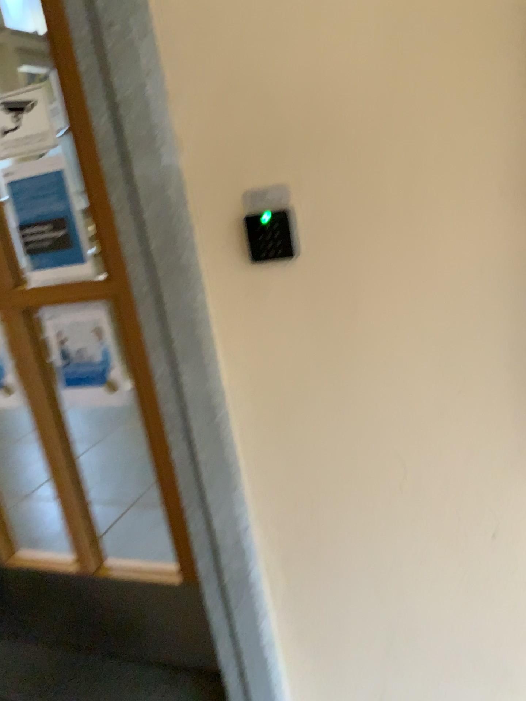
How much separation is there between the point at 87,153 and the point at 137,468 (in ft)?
7.67

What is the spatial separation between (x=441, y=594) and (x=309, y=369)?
50cm

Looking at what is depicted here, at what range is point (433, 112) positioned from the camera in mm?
885

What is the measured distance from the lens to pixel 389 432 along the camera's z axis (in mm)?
1061

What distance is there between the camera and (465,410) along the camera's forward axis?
39.4 inches

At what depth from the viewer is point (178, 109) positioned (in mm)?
1014

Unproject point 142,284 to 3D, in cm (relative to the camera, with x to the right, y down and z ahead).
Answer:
(-22, -11, 110)

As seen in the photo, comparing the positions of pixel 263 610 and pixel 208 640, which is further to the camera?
pixel 208 640

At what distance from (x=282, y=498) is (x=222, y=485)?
12 centimetres

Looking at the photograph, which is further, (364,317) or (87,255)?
(87,255)

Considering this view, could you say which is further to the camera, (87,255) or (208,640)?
(208,640)

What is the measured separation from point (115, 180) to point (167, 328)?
0.93 feet

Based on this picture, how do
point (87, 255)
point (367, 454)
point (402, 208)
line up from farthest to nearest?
point (87, 255) → point (367, 454) → point (402, 208)

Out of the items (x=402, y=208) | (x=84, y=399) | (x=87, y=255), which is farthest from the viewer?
(x=84, y=399)

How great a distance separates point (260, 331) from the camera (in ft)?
3.59

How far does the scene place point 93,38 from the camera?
0.99 metres

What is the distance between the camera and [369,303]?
100cm

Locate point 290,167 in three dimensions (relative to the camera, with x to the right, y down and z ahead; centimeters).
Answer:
(5, -29, 98)

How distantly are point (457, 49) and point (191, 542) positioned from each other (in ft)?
3.36

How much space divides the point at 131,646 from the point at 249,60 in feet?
5.68

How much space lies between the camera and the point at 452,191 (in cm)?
91

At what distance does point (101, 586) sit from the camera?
180 cm

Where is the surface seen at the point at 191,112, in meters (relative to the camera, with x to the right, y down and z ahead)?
(-0.12, -0.40, 1.01)
